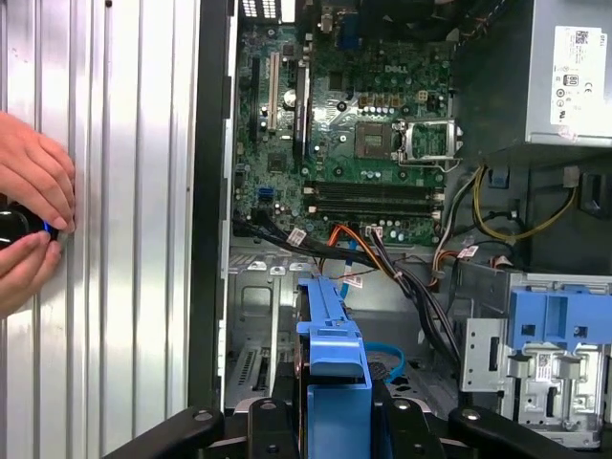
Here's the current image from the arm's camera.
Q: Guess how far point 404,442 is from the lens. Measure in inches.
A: 3.7 in
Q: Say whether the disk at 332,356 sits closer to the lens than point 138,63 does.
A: Yep
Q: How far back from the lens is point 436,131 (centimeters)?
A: 43.8 cm
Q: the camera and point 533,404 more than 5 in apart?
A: Yep
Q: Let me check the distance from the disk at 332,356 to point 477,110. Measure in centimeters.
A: 34.7 cm
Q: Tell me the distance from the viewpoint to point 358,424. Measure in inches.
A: 4.9 in
